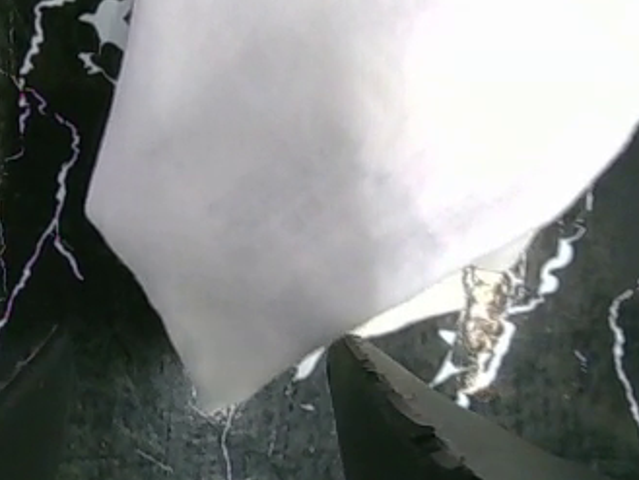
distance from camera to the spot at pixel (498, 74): 14 centimetres.
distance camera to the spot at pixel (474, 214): 14 centimetres.
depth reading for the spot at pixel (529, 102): 14 centimetres.
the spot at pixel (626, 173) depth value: 19 centimetres.
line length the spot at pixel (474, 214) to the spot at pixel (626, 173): 6 centimetres.
